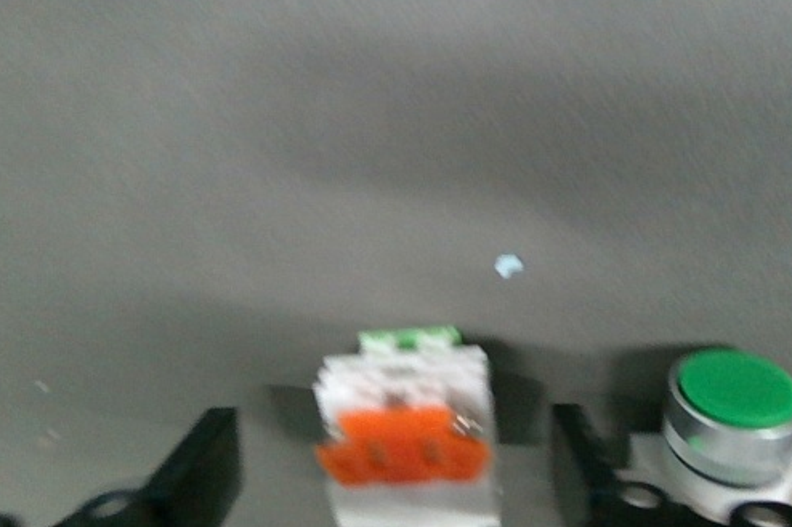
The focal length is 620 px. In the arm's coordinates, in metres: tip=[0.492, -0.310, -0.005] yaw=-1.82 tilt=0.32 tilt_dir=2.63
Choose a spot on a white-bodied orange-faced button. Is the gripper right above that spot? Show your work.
White-bodied orange-faced button: pixel (404, 446)
Spot straight below the gripper: (397, 454)
Gap right in the image ≈ 0.007 m
Gap up in the image ≈ 0.026 m
Image right, in the arm's axes = (cos(yaw), sin(yaw)) = (cos(-1.82), sin(-1.82)) = (-0.247, -0.969)
Image up, in the arm's axes = (-sin(yaw), cos(yaw)) = (0.969, -0.247)
Move = gap right × image right + gap up × image up = 0.007 × (-0.247, -0.969) + 0.026 × (0.969, -0.247) = (0.023, -0.013) m
Target = tip + move = (0.492, -0.310) + (0.023, -0.013) = (0.515, -0.323) m
Length of the move = √(0.023² + (-0.013)²) = 0.026 m
Lined up (within 0.02 m)? 0.026 ≥ 0.02, so no
